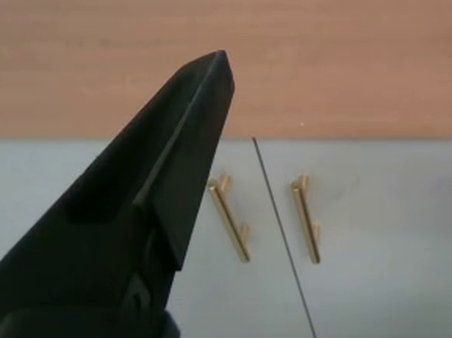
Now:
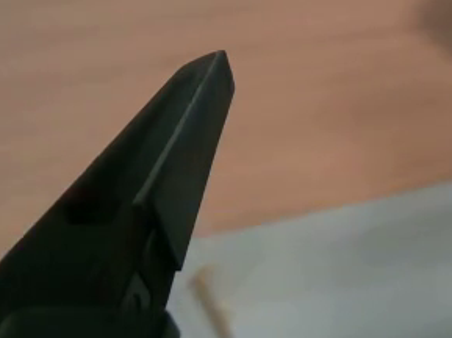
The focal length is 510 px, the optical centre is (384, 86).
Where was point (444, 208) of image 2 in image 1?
out of view
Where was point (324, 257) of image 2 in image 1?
[429, 195]
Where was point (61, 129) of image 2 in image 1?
[195, 14]
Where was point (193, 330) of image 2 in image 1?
[284, 241]
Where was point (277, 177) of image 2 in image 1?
[396, 93]
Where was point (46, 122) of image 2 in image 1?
[182, 6]
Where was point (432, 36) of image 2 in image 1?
out of view
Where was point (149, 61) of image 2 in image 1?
out of view
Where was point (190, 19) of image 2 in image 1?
out of view
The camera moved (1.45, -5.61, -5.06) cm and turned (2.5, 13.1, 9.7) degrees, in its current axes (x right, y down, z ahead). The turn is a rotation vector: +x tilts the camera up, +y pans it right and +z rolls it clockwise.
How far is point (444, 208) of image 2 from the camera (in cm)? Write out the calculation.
Match in image 1: out of view, so can't triangulate
Depth by eye ≈ 56.4 cm
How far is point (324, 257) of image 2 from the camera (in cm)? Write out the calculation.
Match in image 1: (429, 195)
Lens distortion: small
Without the rotation = (429, 195) rotated by (-2.5, -13.1, -9.7) degrees = (332, 219)
Shift in y = 219 − 257 = -38 px
Pixels from centre = 219 − 86 = 133 px
Depth = (focal length × move down − pixels from centre × move ahead) / shift = (510 × (-5.61) − 133 × (-5.06)) / (-38) = (-2861.1 − (-672.98)) / (-38) = -2188.12 / (-38) = 57.6 cm
